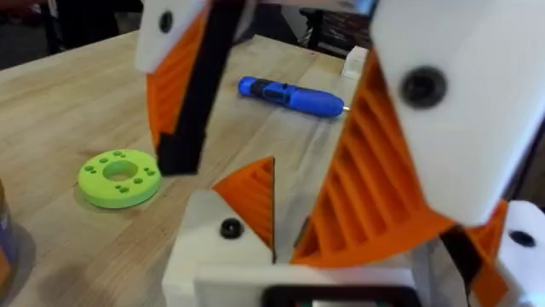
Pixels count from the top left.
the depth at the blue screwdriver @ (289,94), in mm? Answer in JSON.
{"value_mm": 594}
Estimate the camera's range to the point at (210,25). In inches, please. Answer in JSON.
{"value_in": 6.2}
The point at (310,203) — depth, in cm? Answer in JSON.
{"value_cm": 41.8}
